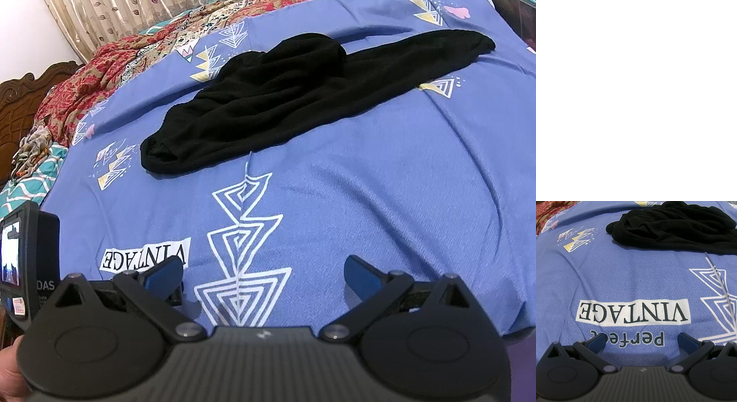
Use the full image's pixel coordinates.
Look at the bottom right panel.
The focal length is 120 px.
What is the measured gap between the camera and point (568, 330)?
142 mm

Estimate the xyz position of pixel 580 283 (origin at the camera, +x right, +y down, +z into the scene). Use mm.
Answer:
(-97, -32, 181)

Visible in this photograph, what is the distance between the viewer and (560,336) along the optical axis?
13.7cm

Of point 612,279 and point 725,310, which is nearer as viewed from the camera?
point 725,310

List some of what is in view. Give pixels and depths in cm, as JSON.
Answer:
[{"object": "blue printed bedsheet", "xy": [624, 278], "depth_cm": 18.0}]

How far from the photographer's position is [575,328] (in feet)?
0.470

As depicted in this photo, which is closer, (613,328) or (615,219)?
(613,328)

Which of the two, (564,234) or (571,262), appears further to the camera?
(564,234)

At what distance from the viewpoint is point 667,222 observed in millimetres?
208

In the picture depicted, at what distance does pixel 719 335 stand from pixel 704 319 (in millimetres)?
32

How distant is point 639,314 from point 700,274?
0.127m

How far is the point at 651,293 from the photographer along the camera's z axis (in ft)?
0.531

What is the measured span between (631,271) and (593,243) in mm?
151

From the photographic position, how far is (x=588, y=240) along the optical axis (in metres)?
0.254

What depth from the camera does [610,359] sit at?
0.414 feet

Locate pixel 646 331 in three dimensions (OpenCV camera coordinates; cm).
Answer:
(1.2, 3.6, 13.6)

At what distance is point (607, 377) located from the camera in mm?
50

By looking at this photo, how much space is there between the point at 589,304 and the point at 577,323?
0.107 ft
